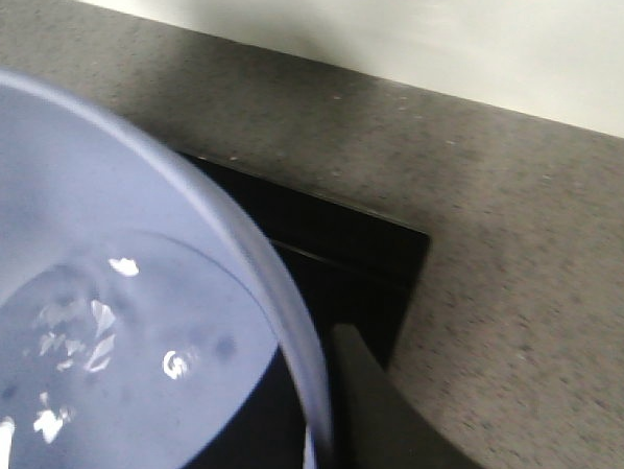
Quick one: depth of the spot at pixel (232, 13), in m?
Approximately 0.386m.
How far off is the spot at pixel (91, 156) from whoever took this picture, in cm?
Estimated at 12.7cm.
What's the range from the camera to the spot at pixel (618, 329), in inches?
Looks like 12.1in.
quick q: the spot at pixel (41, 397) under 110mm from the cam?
No
